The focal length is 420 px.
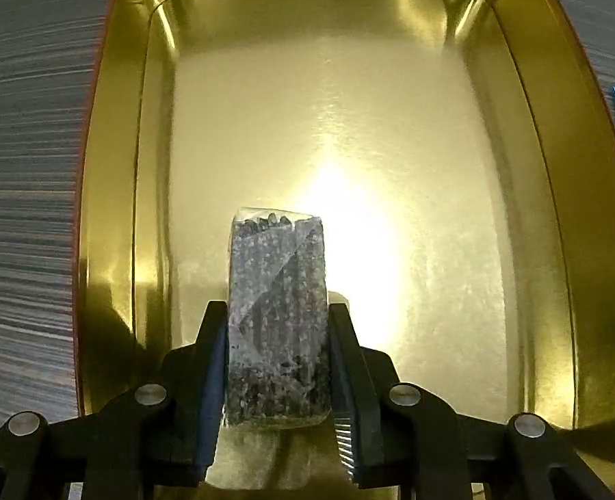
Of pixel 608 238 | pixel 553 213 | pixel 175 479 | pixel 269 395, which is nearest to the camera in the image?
pixel 175 479

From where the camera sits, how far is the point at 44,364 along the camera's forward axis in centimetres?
14.5

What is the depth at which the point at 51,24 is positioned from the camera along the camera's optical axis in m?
0.17

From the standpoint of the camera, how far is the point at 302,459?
0.14 metres

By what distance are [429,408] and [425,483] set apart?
0.02 meters

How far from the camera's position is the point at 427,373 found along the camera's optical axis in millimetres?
152

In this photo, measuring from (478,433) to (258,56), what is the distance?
163mm

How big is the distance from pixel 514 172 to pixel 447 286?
0.06 meters

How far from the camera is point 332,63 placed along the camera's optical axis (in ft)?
0.56

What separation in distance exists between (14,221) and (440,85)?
200mm

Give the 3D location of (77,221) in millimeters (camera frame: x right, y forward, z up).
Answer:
(-63, 104, 7)

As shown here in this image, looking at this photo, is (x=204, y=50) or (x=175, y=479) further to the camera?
(x=204, y=50)

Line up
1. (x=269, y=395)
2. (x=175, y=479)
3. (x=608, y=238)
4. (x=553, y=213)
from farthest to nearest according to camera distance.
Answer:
(x=553, y=213) → (x=608, y=238) → (x=269, y=395) → (x=175, y=479)

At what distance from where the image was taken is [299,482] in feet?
0.46

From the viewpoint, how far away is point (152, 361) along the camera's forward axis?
0.15 meters

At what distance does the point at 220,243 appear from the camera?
0.15 m

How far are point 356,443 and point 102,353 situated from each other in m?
0.08

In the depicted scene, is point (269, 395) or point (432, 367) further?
point (432, 367)

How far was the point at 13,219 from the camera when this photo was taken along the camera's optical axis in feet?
0.50

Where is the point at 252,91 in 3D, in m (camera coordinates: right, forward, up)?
(-0.022, 0.166, 0.066)

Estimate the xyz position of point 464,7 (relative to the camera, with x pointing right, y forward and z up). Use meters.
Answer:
(0.083, 0.180, 0.121)

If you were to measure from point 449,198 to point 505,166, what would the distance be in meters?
0.03

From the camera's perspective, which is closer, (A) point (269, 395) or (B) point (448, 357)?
(A) point (269, 395)
